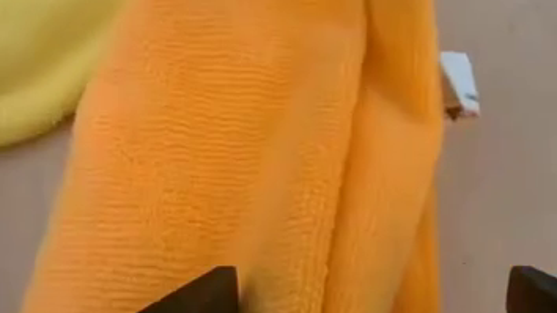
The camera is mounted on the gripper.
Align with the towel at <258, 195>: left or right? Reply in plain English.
The towel at <258, 195> is positioned to the gripper's left.

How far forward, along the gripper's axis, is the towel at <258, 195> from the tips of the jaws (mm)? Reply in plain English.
Moving straight along its axis, the tool tip reaches the level of the towel at <258, 195> after 23 millimeters.

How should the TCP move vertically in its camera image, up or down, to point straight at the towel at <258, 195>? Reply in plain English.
As shown by the wrist cam, the gripper reaches the towel at <258, 195> in aim by moving up.

